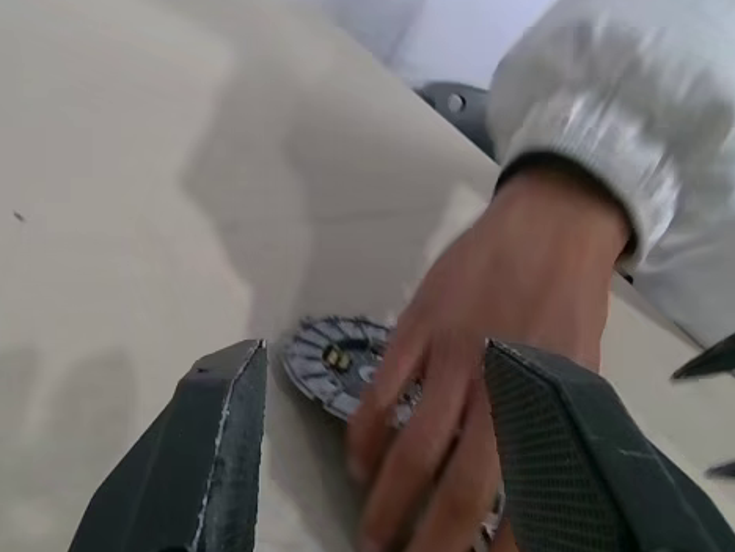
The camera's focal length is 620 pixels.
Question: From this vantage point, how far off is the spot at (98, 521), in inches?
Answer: Somewhere near 2.4 inches.

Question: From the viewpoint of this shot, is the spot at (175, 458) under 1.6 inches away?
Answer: no

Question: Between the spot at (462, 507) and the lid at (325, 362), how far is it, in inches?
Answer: Estimated: 3.3 inches.

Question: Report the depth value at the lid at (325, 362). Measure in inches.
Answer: About 9.8 inches.

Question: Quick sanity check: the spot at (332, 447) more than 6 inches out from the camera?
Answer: yes

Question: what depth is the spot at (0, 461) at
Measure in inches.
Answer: 6.4 inches.

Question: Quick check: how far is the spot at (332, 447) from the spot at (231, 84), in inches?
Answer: Roughly 12.4 inches.

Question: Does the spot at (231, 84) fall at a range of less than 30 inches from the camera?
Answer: yes

